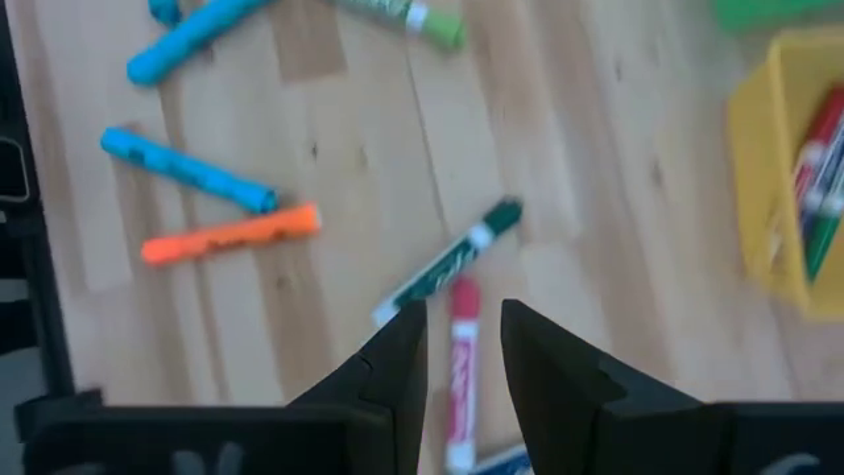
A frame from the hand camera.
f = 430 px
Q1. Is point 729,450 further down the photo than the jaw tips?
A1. Yes.

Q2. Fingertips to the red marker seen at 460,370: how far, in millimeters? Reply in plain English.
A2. Distance from the claw tips to the red marker seen at 460,370 is estimated at 172 mm.

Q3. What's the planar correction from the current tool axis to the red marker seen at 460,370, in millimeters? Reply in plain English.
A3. The alignment correction needed for the red marker seen at 460,370 in the gripper's own frame is 13 mm right and 115 mm down.

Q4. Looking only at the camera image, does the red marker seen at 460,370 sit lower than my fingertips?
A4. Yes.

